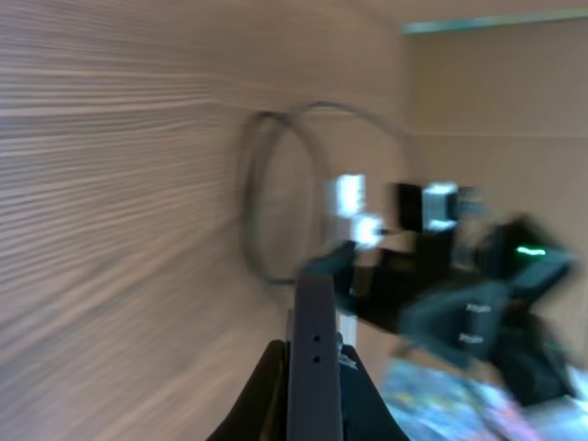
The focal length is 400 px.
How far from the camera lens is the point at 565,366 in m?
0.326

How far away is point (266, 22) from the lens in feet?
1.342

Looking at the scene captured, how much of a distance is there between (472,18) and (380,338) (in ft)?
2.251

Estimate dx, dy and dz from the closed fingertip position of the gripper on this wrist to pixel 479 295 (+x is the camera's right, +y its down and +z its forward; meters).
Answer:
(0.120, 0.017, 0.164)

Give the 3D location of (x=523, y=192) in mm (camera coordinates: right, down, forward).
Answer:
(483, -58, 805)

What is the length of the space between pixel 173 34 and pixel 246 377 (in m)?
0.340

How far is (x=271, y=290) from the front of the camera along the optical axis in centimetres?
46.2

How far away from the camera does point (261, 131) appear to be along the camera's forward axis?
420mm

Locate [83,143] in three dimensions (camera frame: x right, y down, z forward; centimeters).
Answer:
(-13.0, -4.7, 25.3)

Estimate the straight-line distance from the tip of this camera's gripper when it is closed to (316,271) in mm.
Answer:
225

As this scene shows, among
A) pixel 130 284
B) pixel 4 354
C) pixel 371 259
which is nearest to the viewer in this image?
pixel 4 354

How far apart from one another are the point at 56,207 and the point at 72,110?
2.31 inches

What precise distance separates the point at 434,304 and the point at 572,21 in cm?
75.0

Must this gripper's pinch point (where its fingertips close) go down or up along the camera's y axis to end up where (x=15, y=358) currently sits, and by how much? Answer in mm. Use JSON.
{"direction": "down", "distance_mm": 43}

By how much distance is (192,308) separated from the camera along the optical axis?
35.1 centimetres

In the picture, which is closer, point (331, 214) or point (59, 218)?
point (59, 218)

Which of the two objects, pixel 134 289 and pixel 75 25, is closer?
pixel 75 25

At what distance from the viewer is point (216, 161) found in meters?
0.362

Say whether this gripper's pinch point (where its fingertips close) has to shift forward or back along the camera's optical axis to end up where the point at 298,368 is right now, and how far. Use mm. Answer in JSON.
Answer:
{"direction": "back", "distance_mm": 20}

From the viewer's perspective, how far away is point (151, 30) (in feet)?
0.950

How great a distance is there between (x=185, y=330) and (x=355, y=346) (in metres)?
0.481

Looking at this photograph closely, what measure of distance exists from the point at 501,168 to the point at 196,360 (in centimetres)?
73.5

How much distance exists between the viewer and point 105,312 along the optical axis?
277 millimetres

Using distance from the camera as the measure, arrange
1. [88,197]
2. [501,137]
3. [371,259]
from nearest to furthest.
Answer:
1. [88,197]
2. [371,259]
3. [501,137]

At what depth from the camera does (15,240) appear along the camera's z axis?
0.738ft

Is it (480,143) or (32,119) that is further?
(480,143)

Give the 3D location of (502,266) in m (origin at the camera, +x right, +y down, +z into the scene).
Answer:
(0.182, 0.040, 0.335)
